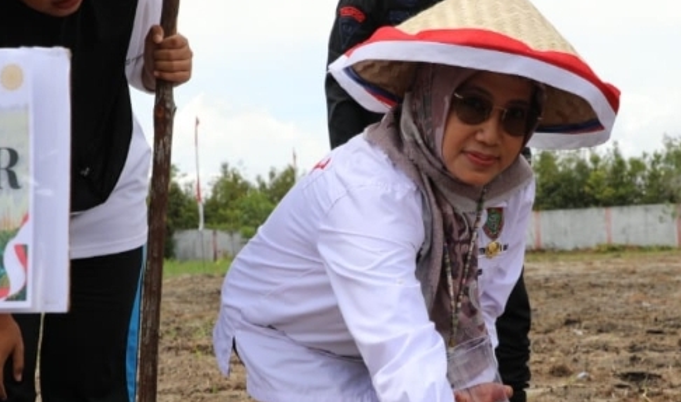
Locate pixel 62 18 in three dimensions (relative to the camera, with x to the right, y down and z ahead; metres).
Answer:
(-0.56, -0.37, 2.92)

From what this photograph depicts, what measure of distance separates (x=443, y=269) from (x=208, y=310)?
8204 millimetres

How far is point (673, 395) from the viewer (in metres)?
5.18

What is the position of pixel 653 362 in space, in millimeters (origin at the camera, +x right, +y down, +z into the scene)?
(1467, 755, 6550)

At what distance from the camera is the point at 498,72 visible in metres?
2.55

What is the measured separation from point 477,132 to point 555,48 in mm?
228

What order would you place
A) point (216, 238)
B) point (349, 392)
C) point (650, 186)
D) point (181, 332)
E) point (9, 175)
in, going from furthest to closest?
point (650, 186) → point (216, 238) → point (181, 332) → point (349, 392) → point (9, 175)

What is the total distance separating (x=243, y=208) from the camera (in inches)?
1632

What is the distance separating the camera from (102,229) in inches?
122

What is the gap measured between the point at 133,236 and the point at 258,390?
0.44 m

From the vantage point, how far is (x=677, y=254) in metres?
24.7

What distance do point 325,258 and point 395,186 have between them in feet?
0.63

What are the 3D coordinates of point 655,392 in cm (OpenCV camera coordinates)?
(120, 73, 534)

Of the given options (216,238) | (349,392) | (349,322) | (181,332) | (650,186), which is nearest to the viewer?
(349,322)

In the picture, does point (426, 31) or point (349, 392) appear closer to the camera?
point (426, 31)

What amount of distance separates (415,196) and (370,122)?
1.48 meters

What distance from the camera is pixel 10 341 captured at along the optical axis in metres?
2.90

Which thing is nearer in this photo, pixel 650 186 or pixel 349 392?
pixel 349 392

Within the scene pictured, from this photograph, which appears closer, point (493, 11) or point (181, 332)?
point (493, 11)

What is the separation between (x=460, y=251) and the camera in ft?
9.34

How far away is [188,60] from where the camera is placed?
3.16 m

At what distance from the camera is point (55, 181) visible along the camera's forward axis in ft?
6.67

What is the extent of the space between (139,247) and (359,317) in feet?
2.85
